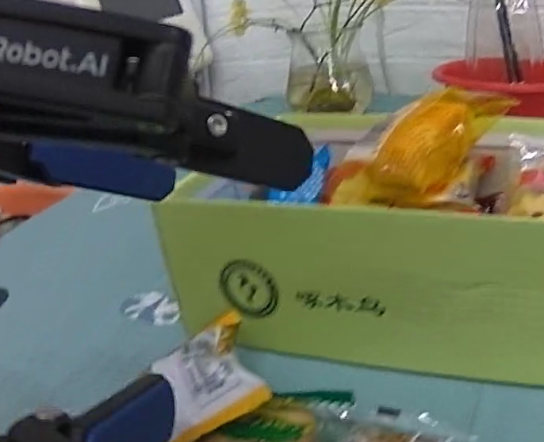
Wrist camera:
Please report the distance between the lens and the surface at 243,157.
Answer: 155 mm
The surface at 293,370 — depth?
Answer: 314 mm
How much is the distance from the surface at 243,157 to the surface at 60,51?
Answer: 65 mm
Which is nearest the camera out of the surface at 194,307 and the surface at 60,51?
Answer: the surface at 60,51
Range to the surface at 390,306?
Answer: 280 mm
